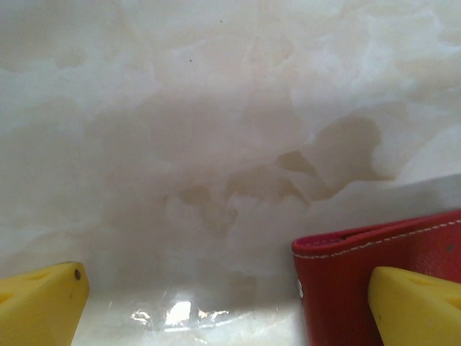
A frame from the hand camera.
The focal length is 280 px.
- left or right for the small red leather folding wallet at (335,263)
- Confirmed: right.
